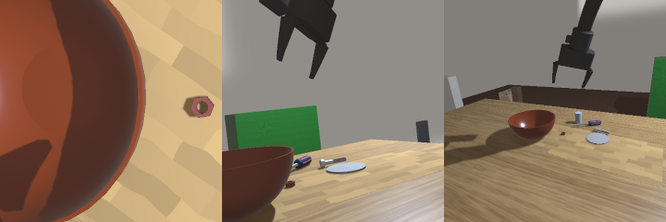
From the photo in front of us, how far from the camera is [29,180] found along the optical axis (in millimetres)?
383

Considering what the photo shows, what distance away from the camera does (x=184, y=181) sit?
366mm

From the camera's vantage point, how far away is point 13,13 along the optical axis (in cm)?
38.1

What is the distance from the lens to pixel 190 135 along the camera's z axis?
0.361 meters

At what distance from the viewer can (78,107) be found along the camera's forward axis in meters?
0.391

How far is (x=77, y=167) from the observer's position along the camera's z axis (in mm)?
378

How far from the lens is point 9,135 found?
0.406m
